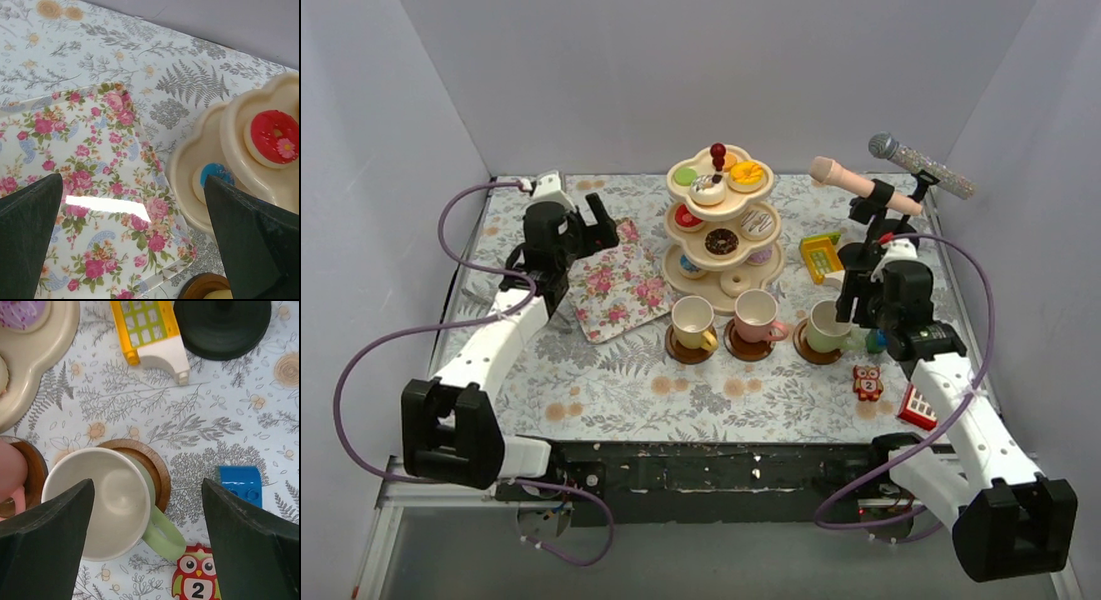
> What is the separation between the fingertips and the flowered tray at (85, 187)?
20 cm
